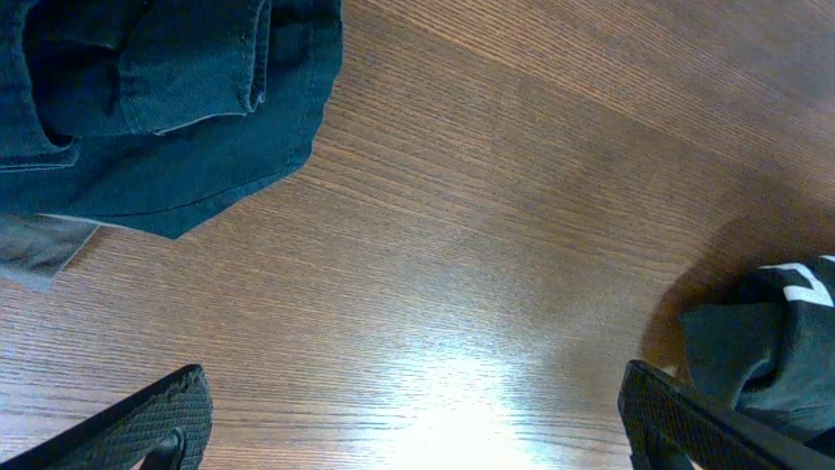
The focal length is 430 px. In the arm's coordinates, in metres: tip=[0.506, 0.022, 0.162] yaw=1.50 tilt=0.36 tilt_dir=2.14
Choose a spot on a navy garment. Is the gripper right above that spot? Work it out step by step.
Navy garment: at (180, 92)
Where the gripper would land: (336, 225)
Gap right in the image ≈ -0.054 m
Gap up in the image ≈ 0.065 m
Image right, in the arm's axes = (cos(yaw), sin(yaw)) = (cos(1.50), sin(1.50)) = (0.071, 0.997)
Image up, in the arm's axes = (-sin(yaw), cos(yaw)) = (-0.997, 0.071)
Move = gap right · image right + gap up · image up = -0.054 · (0.071, 0.997) + 0.065 · (-0.997, 0.071) = (-0.069, -0.049) m
Target = tip + move = (0.506, 0.022) + (-0.069, -0.049) = (0.437, -0.027) m
Distance to move = √((-0.069)² + (-0.049)²) = 0.085 m
Lined up (within 0.02 m)? 0.085 ≥ 0.02, so no
